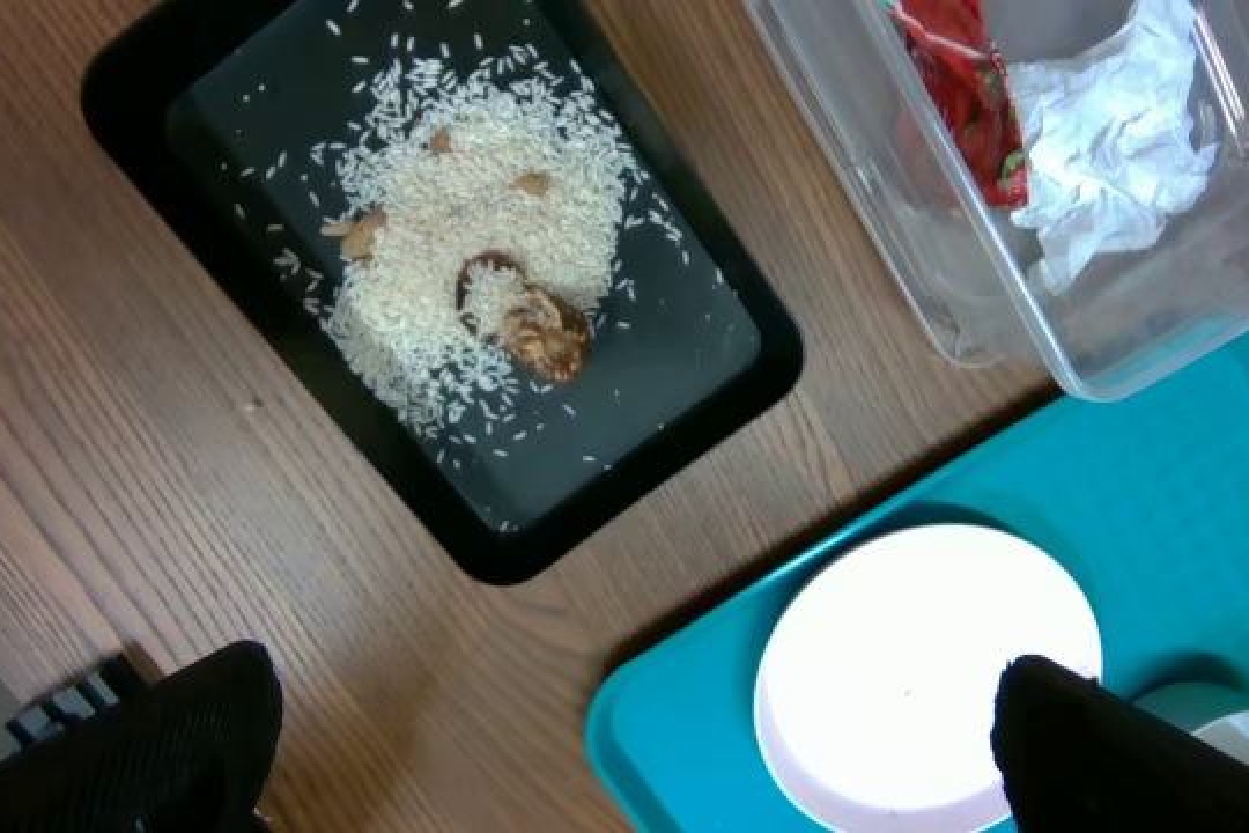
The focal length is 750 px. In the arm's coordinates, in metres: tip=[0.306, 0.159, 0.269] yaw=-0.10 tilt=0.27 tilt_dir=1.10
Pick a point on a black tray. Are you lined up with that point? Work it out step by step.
Black tray: at (218, 84)
Going straight down, the gripper lands at: (584, 374)
Gap right in the image ≈ -0.155 m
Gap up in the image ≈ 0.127 m
Image right, in the arm's axes = (cos(yaw), sin(yaw)) = (cos(-0.10), sin(-0.10)) = (0.995, -0.100)
Image up, in the arm's axes = (-sin(yaw), cos(yaw)) = (0.100, 0.995)
Move = gap right × image right + gap up × image up = -0.155 × (0.995, -0.100) + 0.127 × (0.100, 0.995) = (-0.142, 0.142) m
New position = tip + move = (0.306, 0.159) + (-0.142, 0.142) = (0.164, 0.301) m
Length of the move = √((-0.142)² + 0.142²) = 0.201 m
Lined up (within 0.02 m)? 0.201 ≥ 0.02, so no
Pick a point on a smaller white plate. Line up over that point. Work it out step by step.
Smaller white plate: at (949, 600)
Going straight down, the gripper lands at: (584, 374)
Gap right in the image ≈ 0.193 m
Gap up in the image ≈ -0.123 m
Image right, in the arm's axes = (cos(yaw), sin(yaw)) = (cos(-0.10), sin(-0.10)) = (0.995, -0.100)
Image up, in the arm's axes = (-sin(yaw), cos(yaw)) = (0.100, 0.995)
Move = gap right × image right + gap up × image up = 0.193 × (0.995, -0.100) + (-0.123) × (0.100, 0.995) = (0.180, -0.142) m
New position = tip + move = (0.306, 0.159) + (0.180, -0.142) = (0.486, 0.017) m
Length of the move = √(0.180² + (-0.142)²) = 0.229 m
Lined up before the move (within 0.02 m)? 0.229 ≥ 0.02, so no
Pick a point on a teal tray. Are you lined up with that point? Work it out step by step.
Teal tray: at (1176, 489)
Going straight down, the gripper lands at: (584, 374)
Gap right in the image ≈ 0.317 m
Gap up in the image ≈ -0.065 m
Image right, in the arm's axes = (cos(yaw), sin(yaw)) = (cos(-0.10), sin(-0.10)) = (0.995, -0.100)
Image up, in the arm's axes = (-sin(yaw), cos(yaw)) = (0.100, 0.995)
Move = gap right × image right + gap up × image up = 0.317 × (0.995, -0.100) + (-0.065) × (0.100, 0.995) = (0.309, -0.096) m
New position = tip + move = (0.306, 0.159) + (0.309, -0.096) = (0.615, 0.063) m
Length of the move = √(0.309² + (-0.096)²) = 0.324 m
Lined up (within 0.02 m)? 0.324 ≥ 0.02, so no
